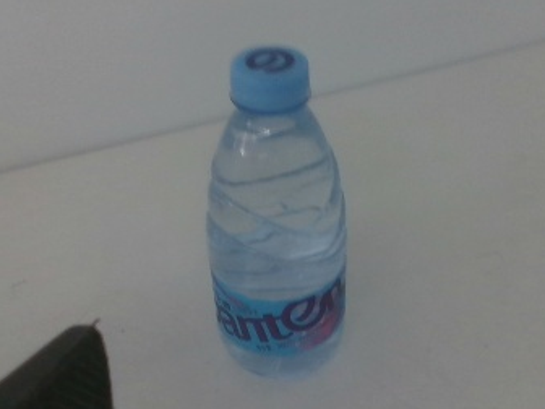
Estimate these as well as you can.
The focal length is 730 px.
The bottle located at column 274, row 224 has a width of 6.5 cm.
